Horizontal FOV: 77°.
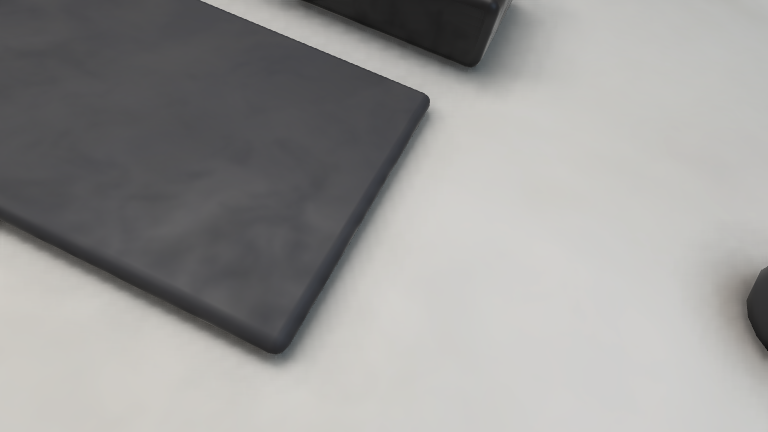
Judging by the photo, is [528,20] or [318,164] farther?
[528,20]

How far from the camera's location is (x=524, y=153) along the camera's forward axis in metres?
0.29

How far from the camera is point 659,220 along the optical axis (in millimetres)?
275

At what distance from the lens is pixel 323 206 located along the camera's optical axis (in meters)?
0.22

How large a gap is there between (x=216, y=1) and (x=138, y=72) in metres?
0.10

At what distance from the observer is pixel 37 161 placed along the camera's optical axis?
0.21 metres

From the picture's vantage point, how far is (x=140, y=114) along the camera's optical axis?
238 mm

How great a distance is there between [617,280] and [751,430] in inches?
3.18

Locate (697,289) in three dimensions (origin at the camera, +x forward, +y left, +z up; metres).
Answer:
(0.249, -0.162, -0.038)

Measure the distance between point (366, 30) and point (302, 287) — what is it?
0.699 ft

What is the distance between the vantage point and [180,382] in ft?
0.59

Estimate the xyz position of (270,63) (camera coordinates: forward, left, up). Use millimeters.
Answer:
(279, 66, 88)

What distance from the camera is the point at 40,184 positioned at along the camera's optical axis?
205 millimetres

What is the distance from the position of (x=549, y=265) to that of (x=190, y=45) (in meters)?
0.23

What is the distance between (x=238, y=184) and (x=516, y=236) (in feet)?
0.46

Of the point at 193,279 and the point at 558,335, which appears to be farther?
the point at 558,335

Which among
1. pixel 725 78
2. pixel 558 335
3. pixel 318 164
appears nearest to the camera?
pixel 558 335

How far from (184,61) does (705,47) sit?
0.41 metres

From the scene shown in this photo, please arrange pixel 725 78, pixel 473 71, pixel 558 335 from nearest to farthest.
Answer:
1. pixel 558 335
2. pixel 473 71
3. pixel 725 78

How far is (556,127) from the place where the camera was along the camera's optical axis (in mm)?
309

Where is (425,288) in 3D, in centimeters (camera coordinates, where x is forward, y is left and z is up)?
(22.1, -1.9, -3.3)

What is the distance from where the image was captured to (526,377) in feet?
0.67

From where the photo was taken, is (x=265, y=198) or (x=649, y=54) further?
(x=649, y=54)
